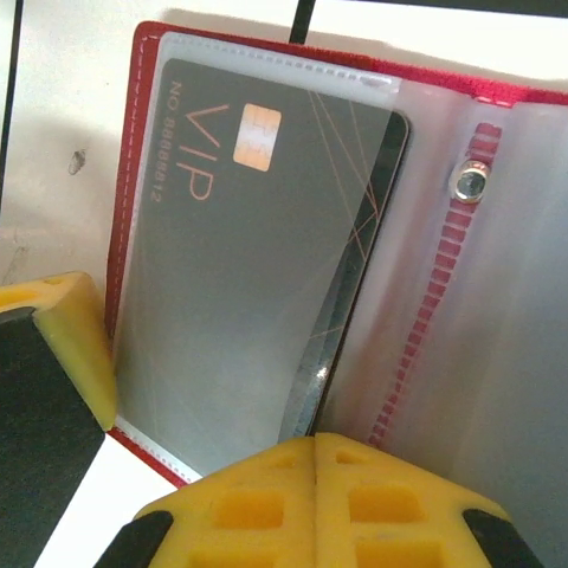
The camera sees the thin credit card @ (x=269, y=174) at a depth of 3.5 in.
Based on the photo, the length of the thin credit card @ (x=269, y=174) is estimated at 3.3 in.
